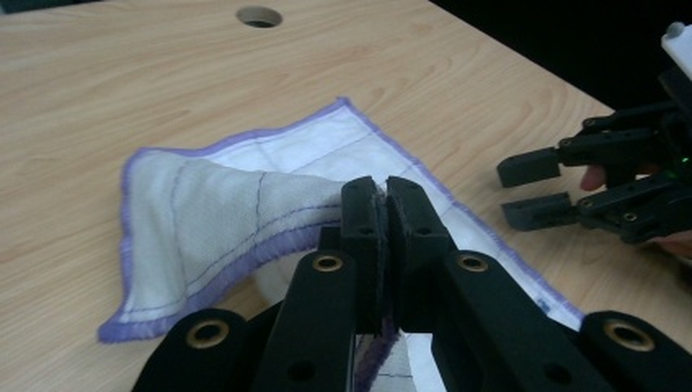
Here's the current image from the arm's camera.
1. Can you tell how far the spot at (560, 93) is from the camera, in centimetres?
Maybe 40.5 centimetres.
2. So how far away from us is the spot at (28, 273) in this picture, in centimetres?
I'd estimate 18.3 centimetres.
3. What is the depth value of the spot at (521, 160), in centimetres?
That's 25.5 centimetres.
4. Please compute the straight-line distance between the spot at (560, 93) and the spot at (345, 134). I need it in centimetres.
Around 28.2 centimetres, point to point.
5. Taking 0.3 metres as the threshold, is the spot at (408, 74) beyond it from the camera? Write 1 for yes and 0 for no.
1
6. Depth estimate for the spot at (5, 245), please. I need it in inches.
The camera is 7.5 inches from the spot at (5, 245).
